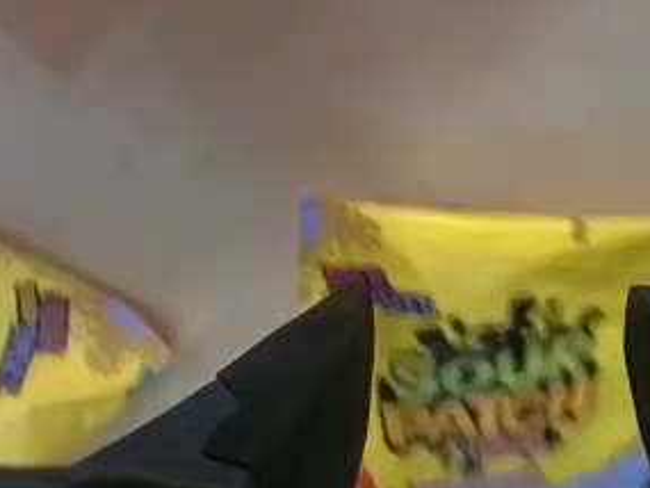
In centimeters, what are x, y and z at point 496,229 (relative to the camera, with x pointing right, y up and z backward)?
(2.5, 0.2, -10.4)

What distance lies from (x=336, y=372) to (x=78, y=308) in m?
0.06

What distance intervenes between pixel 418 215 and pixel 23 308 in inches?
2.54

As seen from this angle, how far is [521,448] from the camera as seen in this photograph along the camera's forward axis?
0.13 m

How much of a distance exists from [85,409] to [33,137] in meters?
0.05

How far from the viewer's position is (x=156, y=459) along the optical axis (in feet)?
0.21

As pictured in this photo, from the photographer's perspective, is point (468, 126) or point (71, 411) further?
point (71, 411)

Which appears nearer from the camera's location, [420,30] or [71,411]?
[420,30]

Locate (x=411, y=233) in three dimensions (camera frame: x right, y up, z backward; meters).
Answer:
(0.013, 0.002, -0.106)

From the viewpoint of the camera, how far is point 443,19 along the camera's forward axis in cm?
10.1

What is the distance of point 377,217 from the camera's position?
0.346 ft

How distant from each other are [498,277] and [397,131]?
27 millimetres

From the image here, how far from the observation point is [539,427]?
0.425 ft

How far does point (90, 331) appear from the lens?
0.13m

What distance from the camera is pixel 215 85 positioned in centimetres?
10.7

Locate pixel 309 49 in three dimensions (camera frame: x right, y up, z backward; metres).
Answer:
(-0.002, 0.027, -0.103)

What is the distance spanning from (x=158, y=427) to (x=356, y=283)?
44 millimetres

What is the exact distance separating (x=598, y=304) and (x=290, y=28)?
6.3 centimetres

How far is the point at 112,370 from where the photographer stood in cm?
13.2

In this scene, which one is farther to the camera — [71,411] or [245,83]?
[71,411]

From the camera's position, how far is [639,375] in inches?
3.71
